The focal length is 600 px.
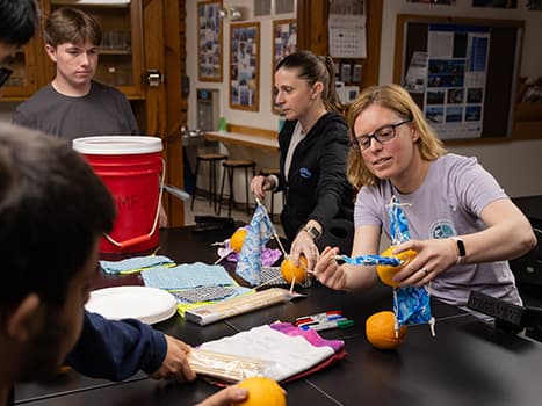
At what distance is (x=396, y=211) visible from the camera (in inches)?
60.2

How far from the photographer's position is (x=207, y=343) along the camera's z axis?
136cm

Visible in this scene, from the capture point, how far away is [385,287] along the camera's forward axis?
1883 mm

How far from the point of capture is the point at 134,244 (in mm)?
2134

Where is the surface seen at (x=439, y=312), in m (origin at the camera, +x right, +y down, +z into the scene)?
(0.46, 0.30, 1.70)

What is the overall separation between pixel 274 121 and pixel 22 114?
12.7 ft

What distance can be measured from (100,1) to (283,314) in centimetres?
303

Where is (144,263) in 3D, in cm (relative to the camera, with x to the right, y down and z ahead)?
(-44, 21, 202)

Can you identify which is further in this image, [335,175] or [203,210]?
[203,210]

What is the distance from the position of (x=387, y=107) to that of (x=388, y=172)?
21 cm

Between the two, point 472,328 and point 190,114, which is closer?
point 472,328

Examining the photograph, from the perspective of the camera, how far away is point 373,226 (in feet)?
6.57

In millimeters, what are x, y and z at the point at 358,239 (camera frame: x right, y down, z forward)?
(281, 120, 1997)

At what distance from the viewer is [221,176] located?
23.3 ft

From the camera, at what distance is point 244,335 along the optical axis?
1409mm

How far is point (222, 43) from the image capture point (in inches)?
271

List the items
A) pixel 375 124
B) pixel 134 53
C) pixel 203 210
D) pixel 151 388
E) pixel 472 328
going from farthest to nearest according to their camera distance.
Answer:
pixel 203 210 > pixel 134 53 > pixel 375 124 > pixel 472 328 > pixel 151 388

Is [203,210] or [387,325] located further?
[203,210]

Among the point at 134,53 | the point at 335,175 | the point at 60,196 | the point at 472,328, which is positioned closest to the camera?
the point at 60,196

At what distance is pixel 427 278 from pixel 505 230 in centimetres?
42

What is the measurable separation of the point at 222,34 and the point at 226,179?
1678 millimetres

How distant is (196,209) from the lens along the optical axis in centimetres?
685

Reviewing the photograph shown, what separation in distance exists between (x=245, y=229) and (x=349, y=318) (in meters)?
0.66
